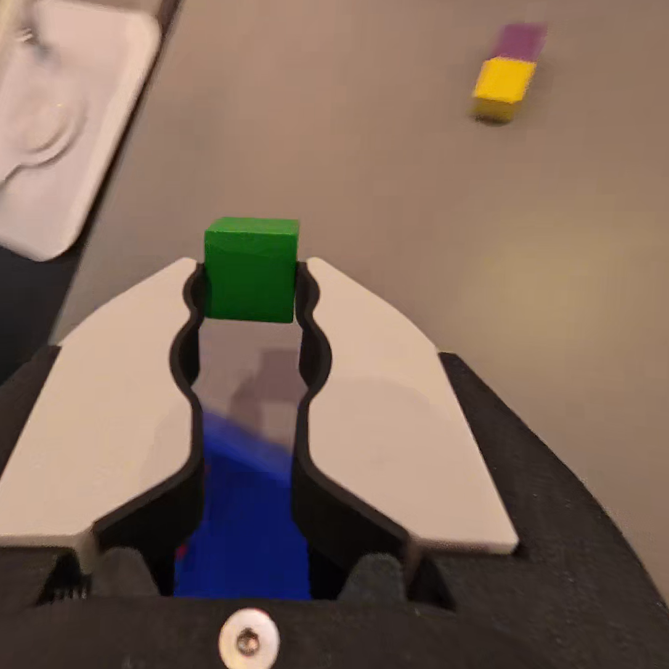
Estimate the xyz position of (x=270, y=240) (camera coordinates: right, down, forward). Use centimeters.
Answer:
(-1.8, -2.5, 12.7)

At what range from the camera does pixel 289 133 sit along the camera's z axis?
14.19 inches

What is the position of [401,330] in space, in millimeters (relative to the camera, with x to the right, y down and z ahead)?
(12, -1, 105)

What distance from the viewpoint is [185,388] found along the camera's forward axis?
9.1 centimetres

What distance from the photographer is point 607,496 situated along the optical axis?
1.030ft

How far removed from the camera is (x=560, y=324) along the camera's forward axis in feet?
1.06

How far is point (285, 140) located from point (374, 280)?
12.7cm

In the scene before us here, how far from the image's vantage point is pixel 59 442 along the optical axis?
0.07 m

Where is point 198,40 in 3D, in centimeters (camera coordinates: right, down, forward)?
(-11.5, -24.5, 37.9)

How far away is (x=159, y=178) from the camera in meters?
0.38

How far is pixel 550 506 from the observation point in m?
0.08

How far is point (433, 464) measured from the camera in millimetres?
78

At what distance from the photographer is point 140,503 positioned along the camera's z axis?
0.213 feet
